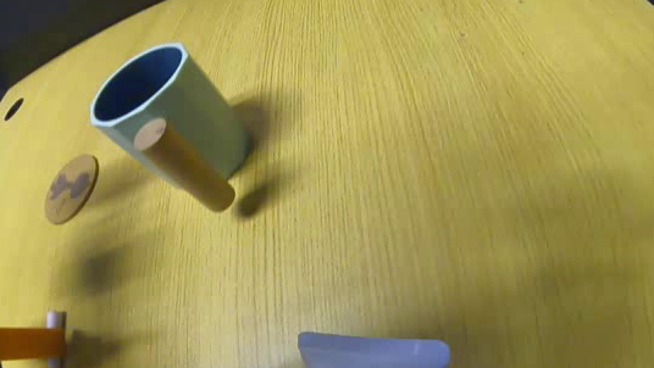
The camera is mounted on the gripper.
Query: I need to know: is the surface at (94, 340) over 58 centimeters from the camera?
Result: No.
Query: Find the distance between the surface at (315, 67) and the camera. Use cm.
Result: 32.9 centimeters.
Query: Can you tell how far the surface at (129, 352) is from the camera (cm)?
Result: 23.2 centimeters.
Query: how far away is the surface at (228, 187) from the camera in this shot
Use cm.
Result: 23.9 centimeters.
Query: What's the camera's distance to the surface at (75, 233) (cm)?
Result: 31.3 centimeters.
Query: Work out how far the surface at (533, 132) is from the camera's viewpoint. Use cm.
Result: 23.7 centimeters.
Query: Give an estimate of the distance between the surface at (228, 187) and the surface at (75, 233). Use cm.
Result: 19.7 centimeters.
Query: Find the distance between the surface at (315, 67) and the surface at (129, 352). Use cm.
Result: 29.7 centimeters.
